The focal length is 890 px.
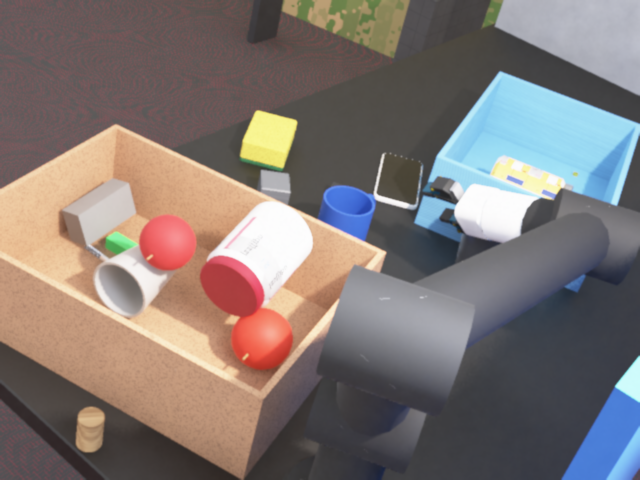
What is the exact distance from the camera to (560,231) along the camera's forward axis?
893 mm

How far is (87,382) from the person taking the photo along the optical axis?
0.95 meters

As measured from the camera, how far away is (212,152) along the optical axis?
4.571 feet

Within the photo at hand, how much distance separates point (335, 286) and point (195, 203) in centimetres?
21.5

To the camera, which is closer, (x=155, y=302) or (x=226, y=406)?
(x=226, y=406)

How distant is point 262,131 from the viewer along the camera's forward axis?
1.40m

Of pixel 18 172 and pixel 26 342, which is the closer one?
pixel 26 342

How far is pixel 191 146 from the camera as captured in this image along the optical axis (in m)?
1.39

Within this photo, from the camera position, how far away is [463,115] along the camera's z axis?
1.69m

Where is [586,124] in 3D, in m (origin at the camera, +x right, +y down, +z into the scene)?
(0.467, -0.203, 1.557)

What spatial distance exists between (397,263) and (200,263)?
284 millimetres

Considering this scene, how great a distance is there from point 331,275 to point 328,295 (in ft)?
0.10

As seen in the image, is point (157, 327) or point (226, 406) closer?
point (226, 406)

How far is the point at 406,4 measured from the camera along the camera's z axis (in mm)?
3874

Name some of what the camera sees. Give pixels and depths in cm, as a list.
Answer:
- cylinder (90, 429): 87.2 cm
- phone (398, 181): 142.6 cm

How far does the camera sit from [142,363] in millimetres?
892

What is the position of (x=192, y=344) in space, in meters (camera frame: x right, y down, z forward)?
(-0.150, 0.123, 1.042)

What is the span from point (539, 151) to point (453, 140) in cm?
34.4
